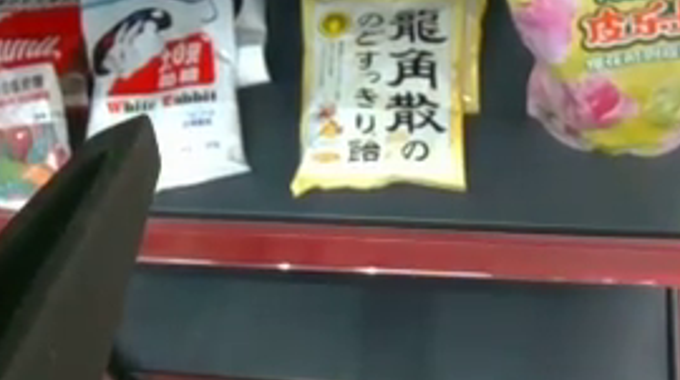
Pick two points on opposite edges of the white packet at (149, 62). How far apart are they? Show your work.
True span ~ 11.5 cm
Edges: (92, 69), (234, 53)
Span in the image = sqrt((234 - 92)**2 + (69 - 53)**2) = 143 px
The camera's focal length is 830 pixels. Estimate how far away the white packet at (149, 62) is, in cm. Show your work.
Depth = focal length * true span / span in the image = 830 * 11.5 / 143 = 66.7 cm
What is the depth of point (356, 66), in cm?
63.7
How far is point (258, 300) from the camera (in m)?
1.019
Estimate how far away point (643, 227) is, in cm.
59.3
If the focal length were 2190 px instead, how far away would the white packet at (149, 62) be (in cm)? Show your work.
Depth = focal length * true span / span in the image = 2190 * 11.5 / 143 = 176.1 cm
